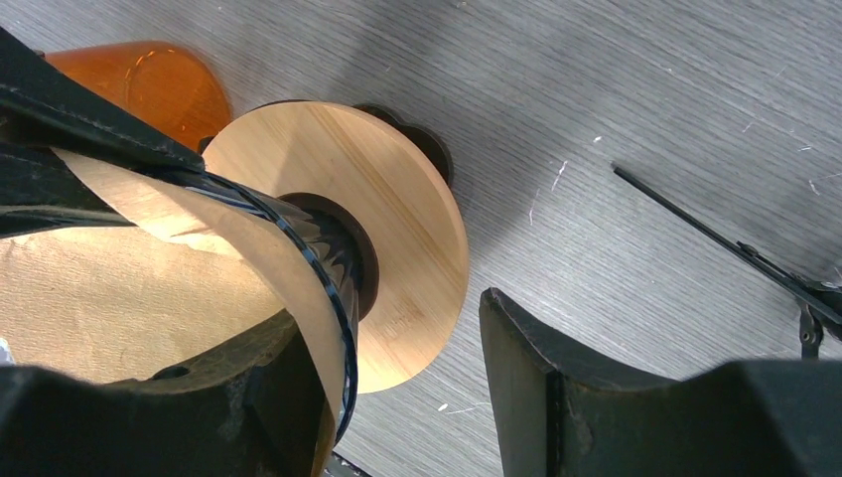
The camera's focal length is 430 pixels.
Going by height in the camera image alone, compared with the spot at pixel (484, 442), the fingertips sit higher.
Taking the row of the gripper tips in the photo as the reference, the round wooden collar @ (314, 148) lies above it.
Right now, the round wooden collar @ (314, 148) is 0.061 m from the gripper tips.
